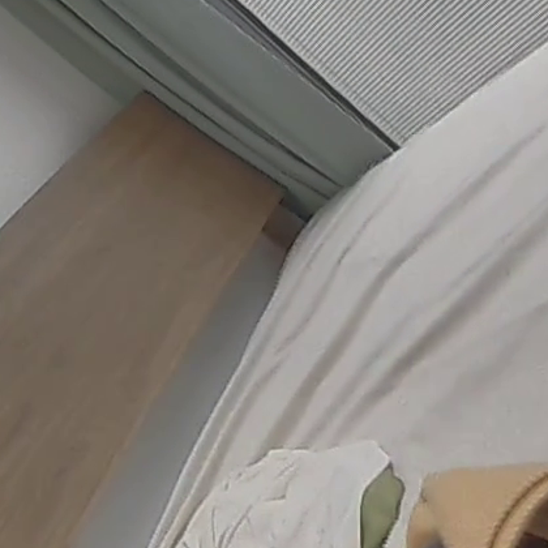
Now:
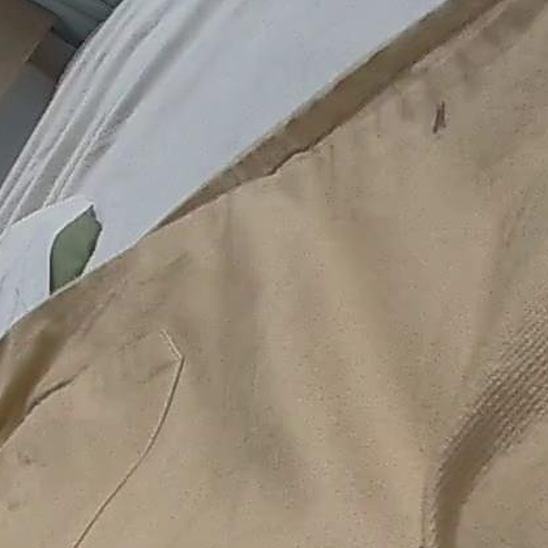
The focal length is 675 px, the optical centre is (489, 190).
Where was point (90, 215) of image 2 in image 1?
[391, 473]
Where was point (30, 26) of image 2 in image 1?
[263, 198]
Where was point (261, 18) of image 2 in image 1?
out of view
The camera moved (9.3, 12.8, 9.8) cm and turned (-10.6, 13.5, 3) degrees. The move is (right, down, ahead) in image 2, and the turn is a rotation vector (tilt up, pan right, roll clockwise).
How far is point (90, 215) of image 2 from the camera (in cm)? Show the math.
Same point in image 1: (391, 473)
Lens distortion: too large to triangulate
Depth ≈ 46.1 cm
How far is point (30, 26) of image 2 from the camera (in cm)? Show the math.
Same point in image 1: (263, 198)
Lens distortion: too large to triangulate
Depth ≈ 117.4 cm
